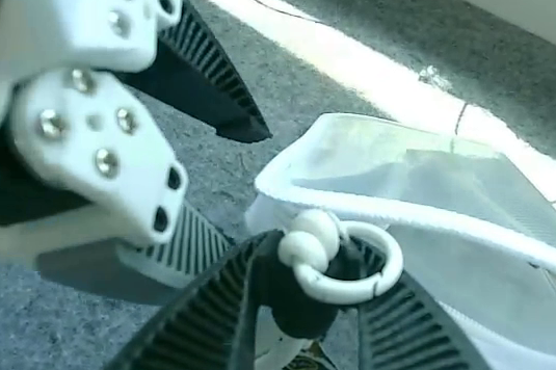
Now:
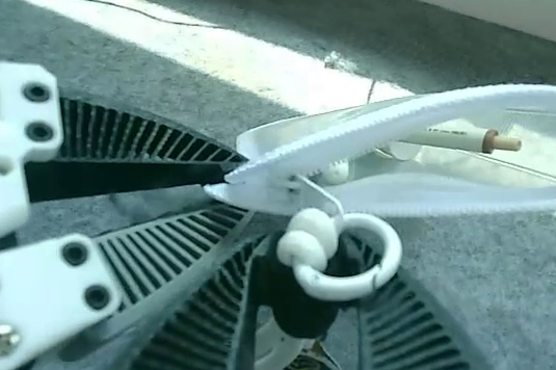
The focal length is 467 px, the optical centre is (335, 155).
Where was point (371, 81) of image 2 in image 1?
[463, 103]
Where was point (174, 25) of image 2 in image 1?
[278, 13]
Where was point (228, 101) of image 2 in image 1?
[320, 97]
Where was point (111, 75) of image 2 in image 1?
hidden
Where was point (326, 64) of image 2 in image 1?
[420, 78]
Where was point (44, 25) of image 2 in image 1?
out of view
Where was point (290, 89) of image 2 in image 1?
[382, 96]
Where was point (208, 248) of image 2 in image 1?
hidden
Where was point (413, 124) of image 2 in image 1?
moved
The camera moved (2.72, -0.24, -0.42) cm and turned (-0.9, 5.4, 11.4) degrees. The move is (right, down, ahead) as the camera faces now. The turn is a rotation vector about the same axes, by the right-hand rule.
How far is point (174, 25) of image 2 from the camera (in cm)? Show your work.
In image 1: (278, 13)
Lens distortion: small
Without the rotation = (278, 13) rotated by (0.9, -5.4, -11.4) degrees = (204, 21)
Disparity in x = 204 - 174 = 30 px
Pixels from centre = 204 - 335 = -131 px
Depth = (focal length * move right - pixels from centre * move ahead) / disparity = (467 * 2.72 - (-131) * (-0.42)) / 30 = (1270.24 - 55.02) / 30 = 1215.22 / 30 = 40.5 cm
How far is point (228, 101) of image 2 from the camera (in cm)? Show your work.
In image 1: (320, 97)
Lens distortion: small
Without the rotation = (320, 97) rotated by (0.9, -5.4, -11.4) degrees = (264, 98)
Disparity in x = 264 - 228 = 36 px
Pixels from centre = 264 - 335 = -71 px
Depth = (focal length * move right - pixels from centre * move ahead) / disparity = (467 * 2.72 - (-71) * (-0.42)) / 36 = (1270.24 - 29.82) / 36 = 1240.42 / 36 = 34.5 cm
